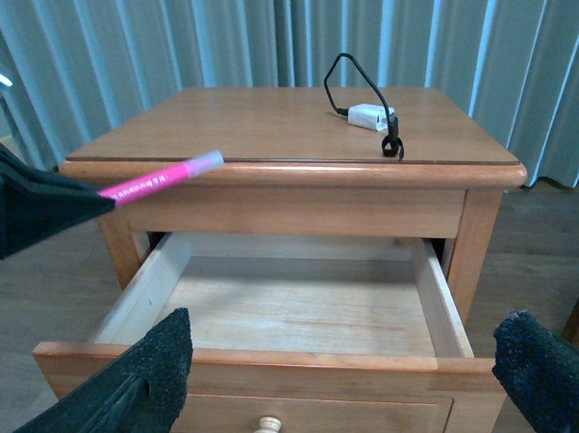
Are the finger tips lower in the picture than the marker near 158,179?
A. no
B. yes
B
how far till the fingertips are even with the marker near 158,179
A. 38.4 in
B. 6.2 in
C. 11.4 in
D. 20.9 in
B
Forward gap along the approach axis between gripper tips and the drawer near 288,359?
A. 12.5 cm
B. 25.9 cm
A
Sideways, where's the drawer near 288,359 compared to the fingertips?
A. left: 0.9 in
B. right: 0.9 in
A
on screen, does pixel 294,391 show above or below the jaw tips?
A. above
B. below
B
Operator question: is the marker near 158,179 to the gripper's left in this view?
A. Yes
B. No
A
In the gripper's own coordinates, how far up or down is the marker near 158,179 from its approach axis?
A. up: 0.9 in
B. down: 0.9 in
B
